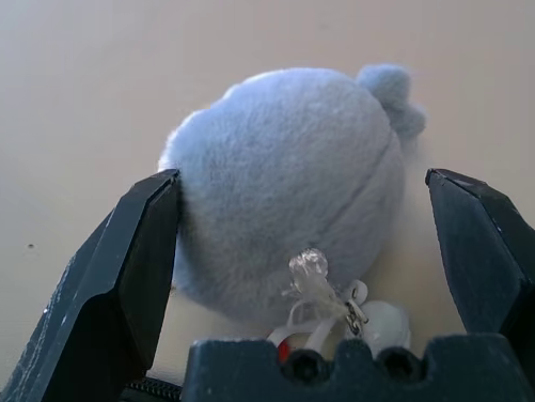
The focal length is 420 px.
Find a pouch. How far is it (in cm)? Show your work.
Location: (289, 188)
Endpoints: (183, 212), (402, 181)
Apparent span = √((402 − 183)² + (212 − 181)²) = 221 px
Actual span ≈ 6.4 cm
Distance from the camera = focal length × actual span ÷ apparent span = 420 × 6.4 ÷ 221 = 12.2 cm
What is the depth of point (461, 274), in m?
0.100
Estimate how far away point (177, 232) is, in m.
0.115
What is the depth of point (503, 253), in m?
0.082
